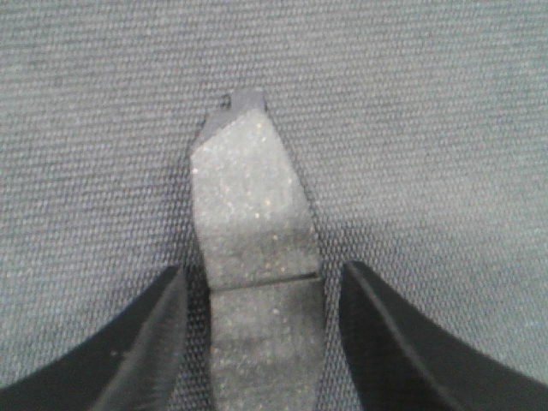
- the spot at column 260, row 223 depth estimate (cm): 11.7
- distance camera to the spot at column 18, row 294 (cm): 13.2
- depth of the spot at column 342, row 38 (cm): 13.8
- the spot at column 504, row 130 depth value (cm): 14.4
